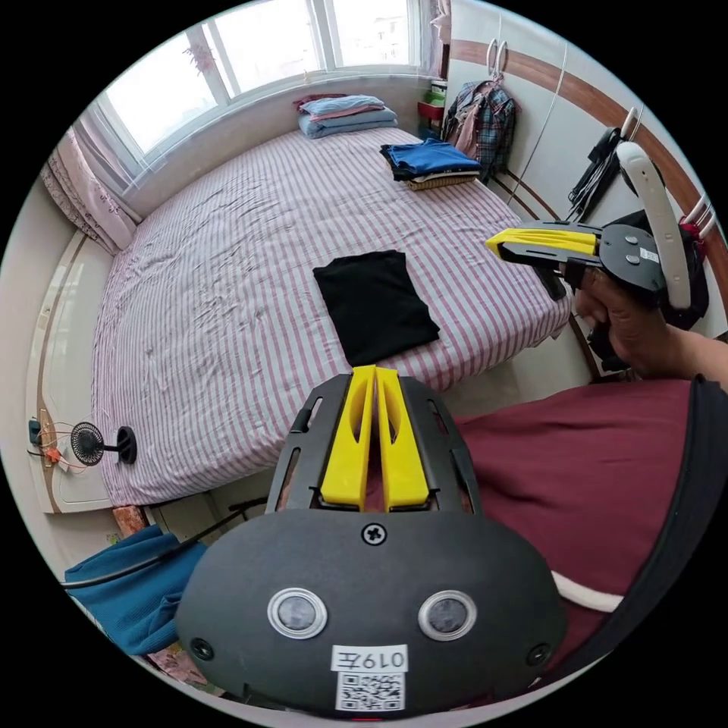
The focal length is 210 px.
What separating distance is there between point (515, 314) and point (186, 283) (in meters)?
1.38

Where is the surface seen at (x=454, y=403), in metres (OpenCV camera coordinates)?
(0.519, 0.206, 1.182)

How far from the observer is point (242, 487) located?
1.14 meters

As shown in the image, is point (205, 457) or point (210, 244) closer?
point (205, 457)

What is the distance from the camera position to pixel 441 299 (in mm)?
630

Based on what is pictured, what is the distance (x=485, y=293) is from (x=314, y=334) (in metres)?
0.57

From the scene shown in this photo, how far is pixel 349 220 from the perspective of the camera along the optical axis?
2.415 ft

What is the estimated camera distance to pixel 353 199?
76.3cm

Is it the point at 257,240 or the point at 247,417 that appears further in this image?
the point at 257,240

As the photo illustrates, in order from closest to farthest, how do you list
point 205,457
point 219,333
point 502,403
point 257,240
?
point 205,457 → point 219,333 → point 257,240 → point 502,403

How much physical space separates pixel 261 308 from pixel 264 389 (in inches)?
11.23

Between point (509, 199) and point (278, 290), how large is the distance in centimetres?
185.6

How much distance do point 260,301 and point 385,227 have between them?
0.54m

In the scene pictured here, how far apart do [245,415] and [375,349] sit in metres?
0.46

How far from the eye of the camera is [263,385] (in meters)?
0.63

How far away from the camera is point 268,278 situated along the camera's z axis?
701 millimetres

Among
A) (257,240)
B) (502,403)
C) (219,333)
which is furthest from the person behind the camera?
(502,403)

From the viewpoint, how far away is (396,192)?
0.75 metres

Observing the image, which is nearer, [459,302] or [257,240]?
[459,302]

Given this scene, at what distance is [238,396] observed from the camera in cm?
62.5

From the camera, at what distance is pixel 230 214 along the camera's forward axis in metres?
0.82

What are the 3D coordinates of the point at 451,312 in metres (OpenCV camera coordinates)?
(0.262, -0.168, 0.613)

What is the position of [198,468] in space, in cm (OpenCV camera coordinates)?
(-60.4, 36.1, 57.4)
